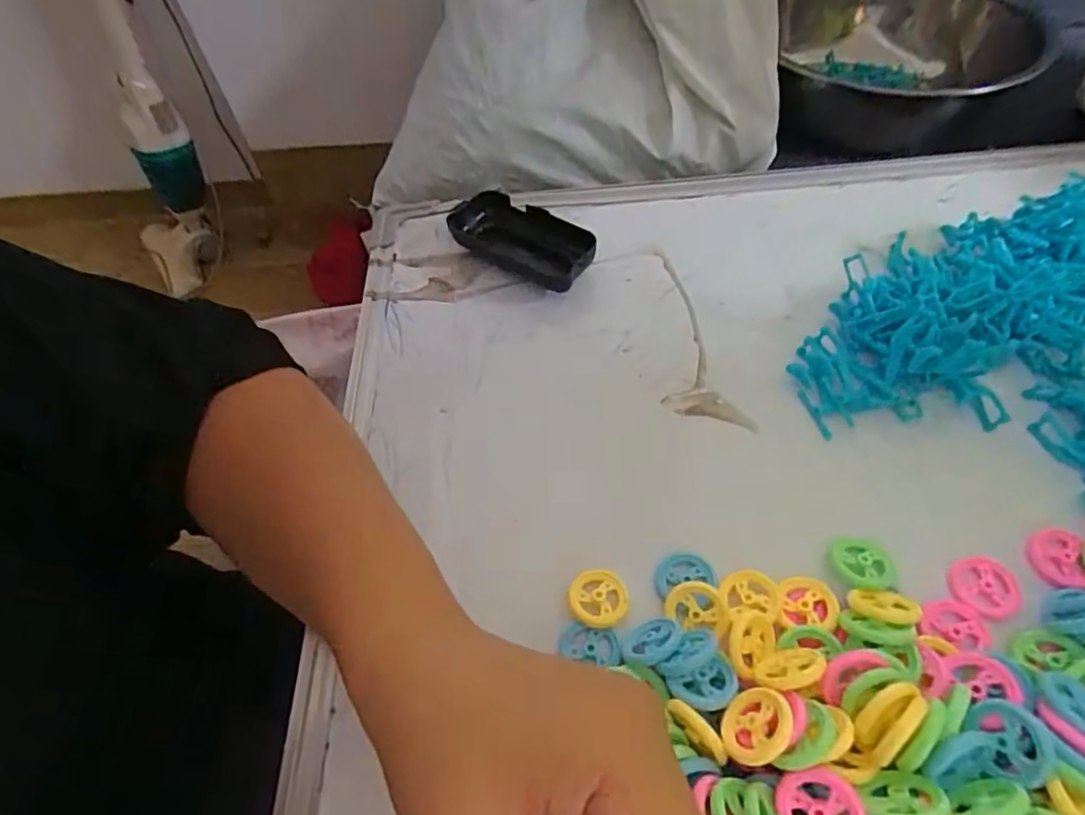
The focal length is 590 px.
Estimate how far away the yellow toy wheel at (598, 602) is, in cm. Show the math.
Endpoints: (567, 598), (628, 598)
Real size ≈ 3.1 cm
Apparent size = 628 − 567 = 61 px
Depth = focal length × real size / apparent size = 590 × 3.1 / 61 = 30.0 cm
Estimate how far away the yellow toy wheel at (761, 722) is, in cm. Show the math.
Endpoints: (756, 686), (756, 767)
Real size ≈ 3.2 cm
Apparent size = 767 − 686 = 81 px
Depth = focal length × real size / apparent size = 590 × 3.2 / 81 = 23.3 cm
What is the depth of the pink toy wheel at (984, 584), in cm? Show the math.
Endpoints: (951, 564), (1021, 609)
Real size ≈ 4.0 cm
Apparent size = √((1021 − 951)² + (609 − 564)²) = 83 px
Depth = focal length × real size / apparent size = 590 × 4.0 / 83 = 28.4 cm
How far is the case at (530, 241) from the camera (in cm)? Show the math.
Endpoints: (453, 208), (586, 269)
Real size ≈ 10.7 cm
Apparent size = √((586 − 453)² + (269 − 208)²) = 146 px
Depth = focal length × real size / apparent size = 590 × 10.7 / 146 = 43.2 cm
